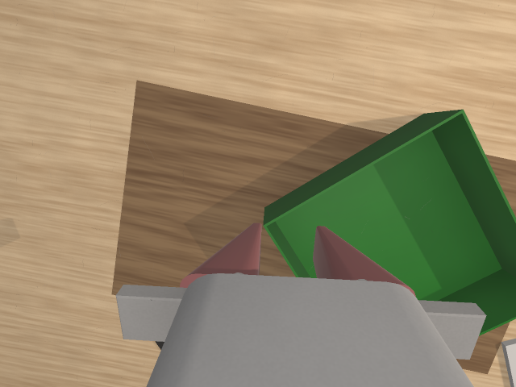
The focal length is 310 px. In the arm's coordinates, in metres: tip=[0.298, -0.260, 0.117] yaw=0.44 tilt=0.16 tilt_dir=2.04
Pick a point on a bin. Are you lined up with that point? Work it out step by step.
Bin: pixel (414, 215)
Going straight down, the gripper lands at: (278, 178)
Error right in the picture: about 0.139 m
Error up in the picture: about -0.032 m
Picture right, in the arm's axes = (cos(yaw), sin(yaw)) = (cos(0.44), sin(0.44)) = (0.905, 0.426)
Picture up, in the arm's axes = (-sin(yaw), cos(yaw)) = (-0.426, 0.905)
Move = error right * picture right + error up * picture up = 0.139 * (0.905, 0.426) + (-0.032) * (-0.426, 0.905) = (0.139, 0.030) m
New position = tip + move = (0.298, -0.260) + (0.139, 0.030) = (0.437, -0.230) m
Distance to move = sqrt(0.139^2 + 0.030^2) = 0.142 m
Lined up (within 0.02 m)? 0.142 >= 0.02, so no
